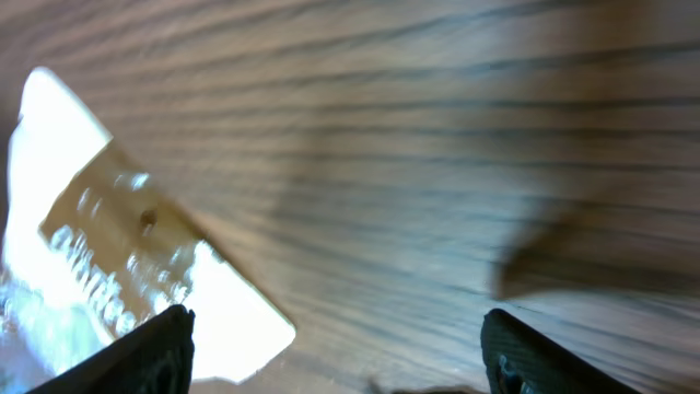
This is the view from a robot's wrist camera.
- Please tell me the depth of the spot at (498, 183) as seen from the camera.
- 3 inches
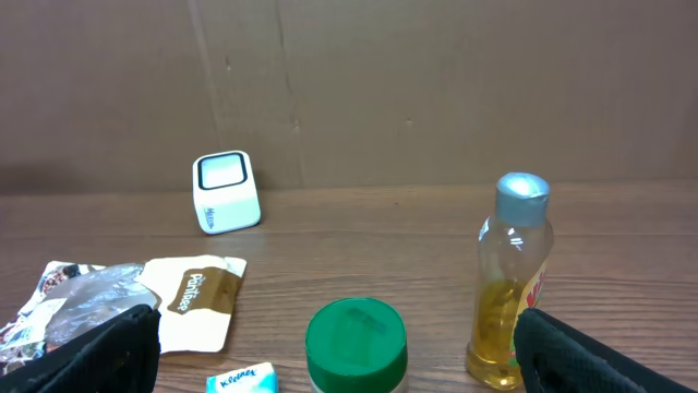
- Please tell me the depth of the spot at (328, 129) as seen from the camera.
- 24 inches
